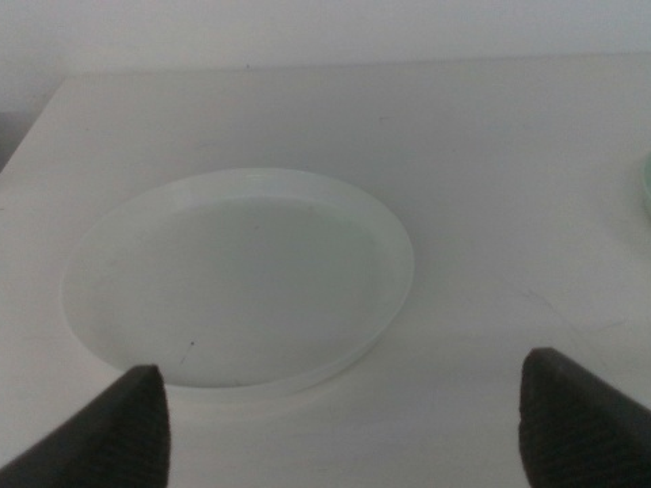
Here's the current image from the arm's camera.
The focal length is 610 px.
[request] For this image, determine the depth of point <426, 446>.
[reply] 25.8 cm.
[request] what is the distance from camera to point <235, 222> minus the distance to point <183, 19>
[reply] -18.2 cm.
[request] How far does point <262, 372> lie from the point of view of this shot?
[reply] 29.1 cm.
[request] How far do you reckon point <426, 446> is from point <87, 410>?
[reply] 18.9 cm.
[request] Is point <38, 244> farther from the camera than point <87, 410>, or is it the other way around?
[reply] Point <38, 244>.
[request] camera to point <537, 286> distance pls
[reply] 33.9 cm.
